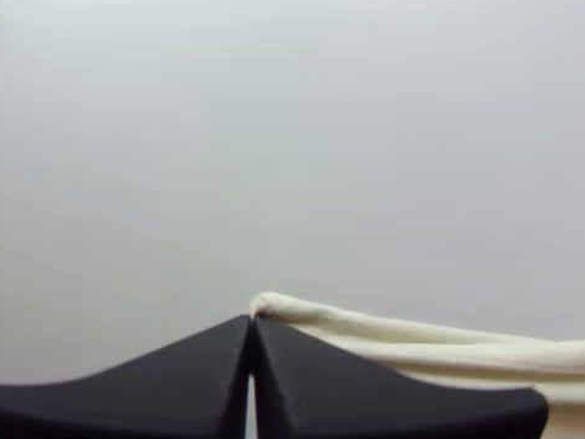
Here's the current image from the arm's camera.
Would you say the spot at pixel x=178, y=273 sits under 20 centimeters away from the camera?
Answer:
No.
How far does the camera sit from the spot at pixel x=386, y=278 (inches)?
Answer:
Around 18.0 inches.
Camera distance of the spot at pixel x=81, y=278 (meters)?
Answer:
About 0.477 meters.
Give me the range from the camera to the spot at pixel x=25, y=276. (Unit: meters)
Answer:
Depth: 0.482 meters.
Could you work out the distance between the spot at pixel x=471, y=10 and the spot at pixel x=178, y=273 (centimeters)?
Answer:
approx 50.1 centimeters
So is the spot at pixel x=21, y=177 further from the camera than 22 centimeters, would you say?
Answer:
Yes.
